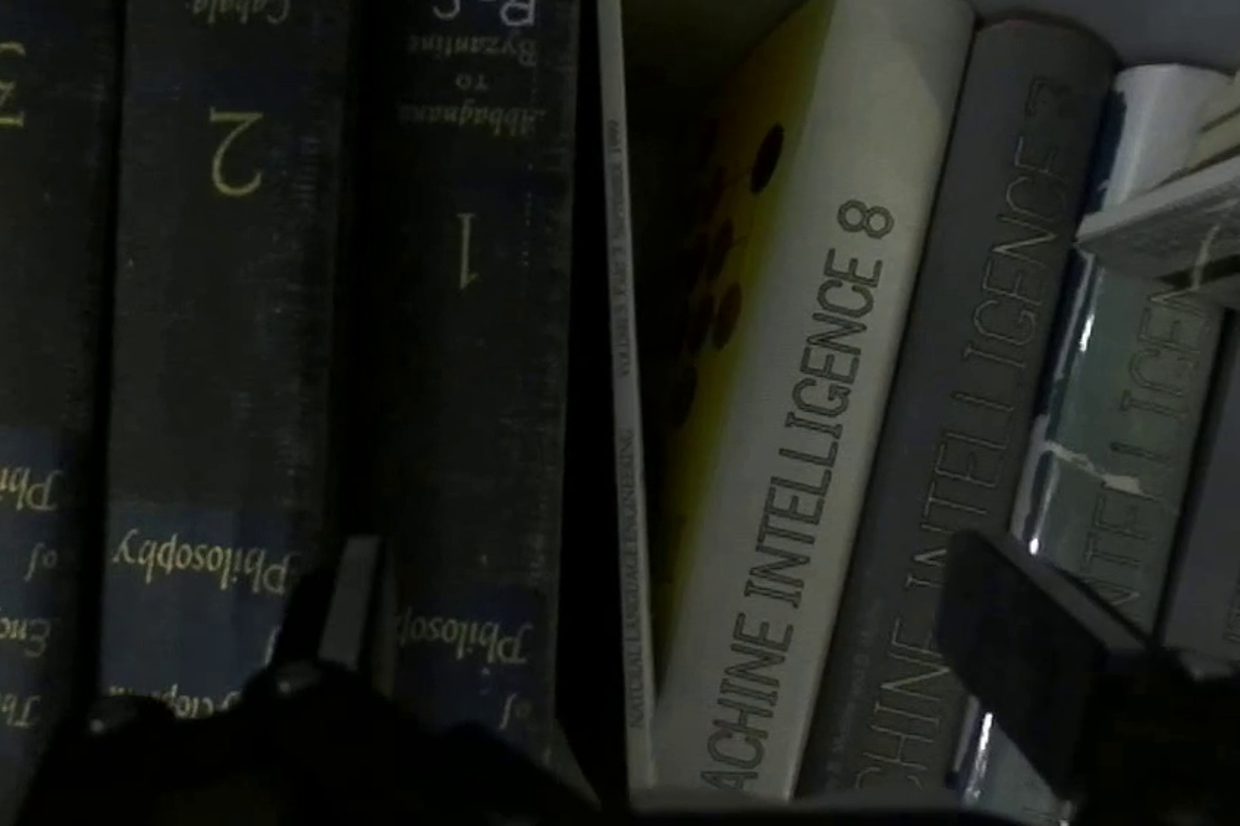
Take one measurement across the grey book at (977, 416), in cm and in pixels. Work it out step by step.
Actual size: about 3.7 cm
Edges: (890, 397), (1030, 429)
Apparent size = sqrt((1030 - 890)^2 + (429 - 397)^2) = 144 px
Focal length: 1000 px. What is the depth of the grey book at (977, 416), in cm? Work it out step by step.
Depth = focal length * actual size / apparent size = 1000 * 3.7 / 144 = 25.7 cm
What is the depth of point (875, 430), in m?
0.265
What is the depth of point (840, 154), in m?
0.269
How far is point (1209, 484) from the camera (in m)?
0.259
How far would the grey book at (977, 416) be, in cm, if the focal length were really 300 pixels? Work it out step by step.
Depth = focal length * actual size / apparent size = 300 * 3.7 / 144 = 7.7 cm
